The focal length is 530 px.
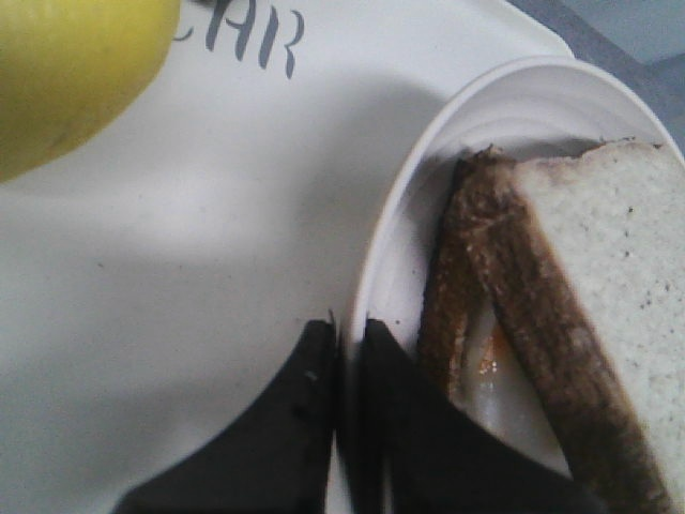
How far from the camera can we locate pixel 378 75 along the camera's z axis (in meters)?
0.25

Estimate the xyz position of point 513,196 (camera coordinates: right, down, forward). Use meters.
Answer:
(0.043, -0.010, 0.133)

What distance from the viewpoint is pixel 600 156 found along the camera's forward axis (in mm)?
154

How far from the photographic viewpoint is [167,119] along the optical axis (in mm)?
168

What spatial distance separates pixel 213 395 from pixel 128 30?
0.11m

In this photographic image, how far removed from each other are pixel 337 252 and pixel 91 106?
4.79 inches

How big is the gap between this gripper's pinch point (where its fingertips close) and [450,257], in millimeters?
51

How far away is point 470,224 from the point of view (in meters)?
0.14

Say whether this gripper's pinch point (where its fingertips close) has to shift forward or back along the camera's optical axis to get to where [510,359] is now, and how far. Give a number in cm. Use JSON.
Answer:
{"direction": "forward", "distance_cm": 2.6}

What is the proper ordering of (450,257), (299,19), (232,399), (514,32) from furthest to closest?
(514,32)
(299,19)
(232,399)
(450,257)

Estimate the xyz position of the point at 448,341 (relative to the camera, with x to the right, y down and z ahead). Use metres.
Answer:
(0.029, 0.029, 0.143)

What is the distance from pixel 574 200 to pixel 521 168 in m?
0.02

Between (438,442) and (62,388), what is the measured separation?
110 mm

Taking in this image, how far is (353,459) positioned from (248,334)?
0.08m

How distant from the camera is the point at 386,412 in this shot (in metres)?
0.08

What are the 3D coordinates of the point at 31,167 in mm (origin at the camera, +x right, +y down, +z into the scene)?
(-74, -16, 126)

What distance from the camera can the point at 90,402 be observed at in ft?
0.46

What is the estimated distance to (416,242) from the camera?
0.16 m

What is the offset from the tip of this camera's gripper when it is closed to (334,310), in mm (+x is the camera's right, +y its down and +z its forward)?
(-3, -4, 90)

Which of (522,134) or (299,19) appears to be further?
(299,19)

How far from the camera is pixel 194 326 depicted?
0.537ft

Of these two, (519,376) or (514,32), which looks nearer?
(519,376)

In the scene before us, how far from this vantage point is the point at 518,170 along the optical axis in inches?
5.43

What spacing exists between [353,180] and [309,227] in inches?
1.35

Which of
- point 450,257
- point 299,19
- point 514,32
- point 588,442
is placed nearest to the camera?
point 588,442

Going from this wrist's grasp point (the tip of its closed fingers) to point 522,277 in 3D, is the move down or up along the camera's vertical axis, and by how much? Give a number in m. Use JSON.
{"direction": "up", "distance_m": 0.023}

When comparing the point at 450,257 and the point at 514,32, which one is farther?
the point at 514,32
